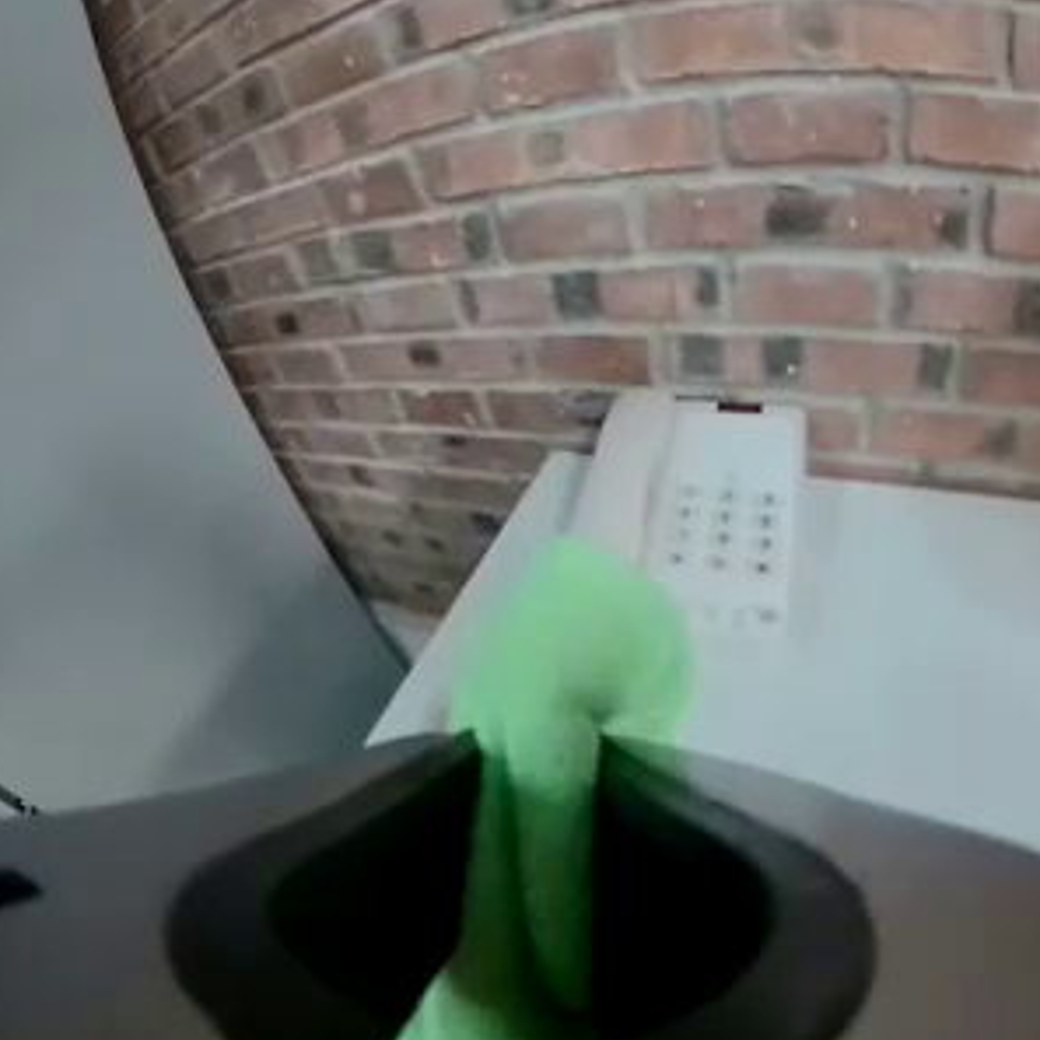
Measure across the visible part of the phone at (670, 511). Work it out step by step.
Physical size ≈ 15.7 cm
Opposite edges: (577, 502), (797, 525)
Size in the image = √((797 − 577)² + (525 − 502)²) = 221 px
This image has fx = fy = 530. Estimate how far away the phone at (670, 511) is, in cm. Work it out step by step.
Depth = focal length × physical size ÷ size in the image = 530 × 15.7 ÷ 221 = 37.7 cm
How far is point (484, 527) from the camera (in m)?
0.683
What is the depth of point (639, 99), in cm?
31.9
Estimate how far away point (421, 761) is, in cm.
8.7
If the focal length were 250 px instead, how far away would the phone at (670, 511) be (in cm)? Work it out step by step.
Depth = focal length × physical size ÷ size in the image = 250 × 15.7 ÷ 221 = 17.8 cm
